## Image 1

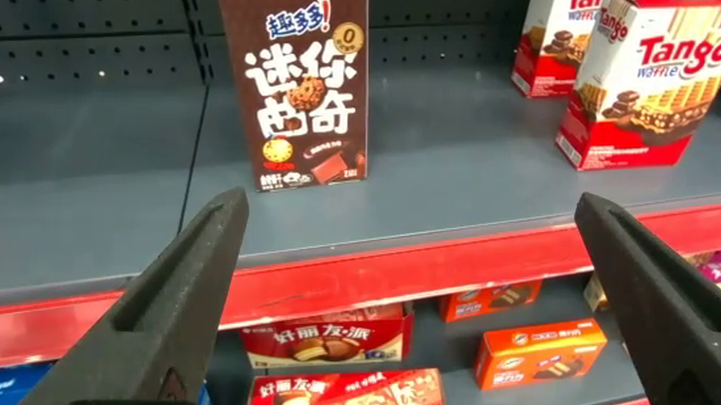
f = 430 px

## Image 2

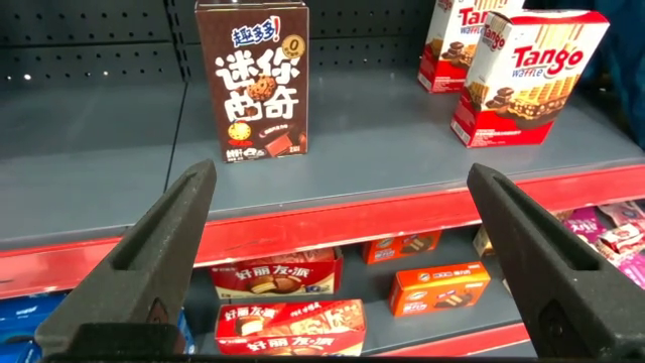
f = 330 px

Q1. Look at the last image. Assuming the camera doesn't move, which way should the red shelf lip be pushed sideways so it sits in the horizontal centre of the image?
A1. right

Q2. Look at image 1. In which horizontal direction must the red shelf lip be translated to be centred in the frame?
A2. right

